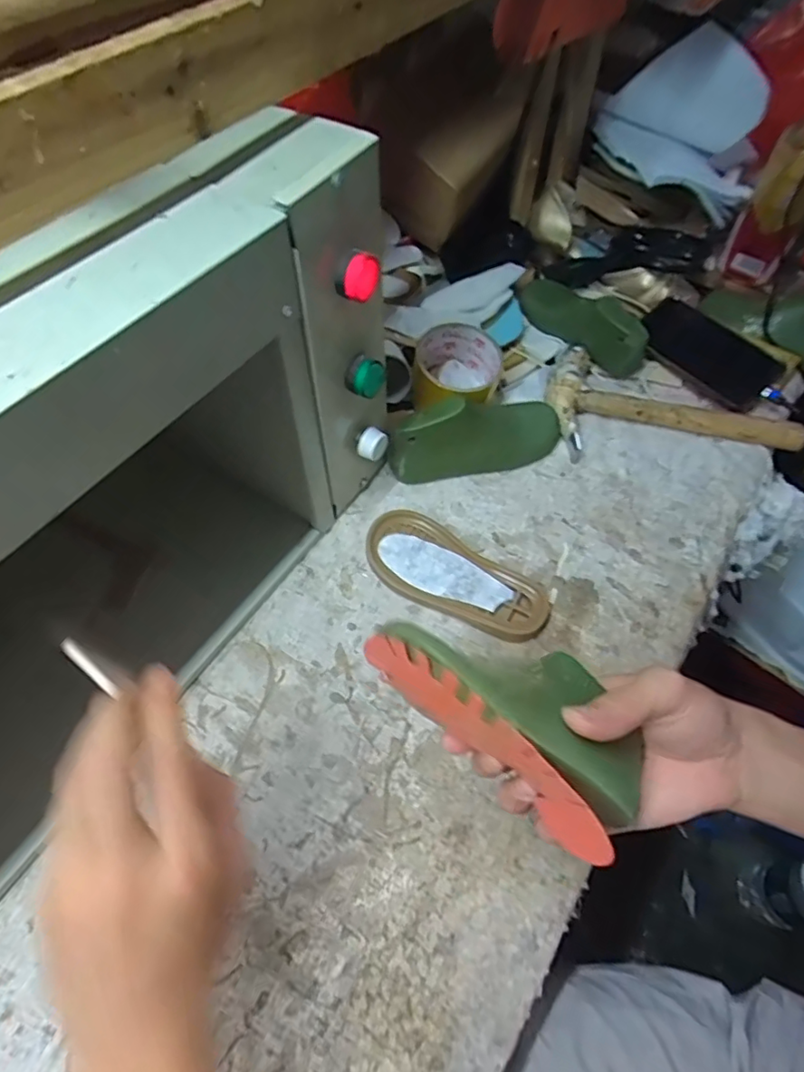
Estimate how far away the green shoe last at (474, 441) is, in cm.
52.8
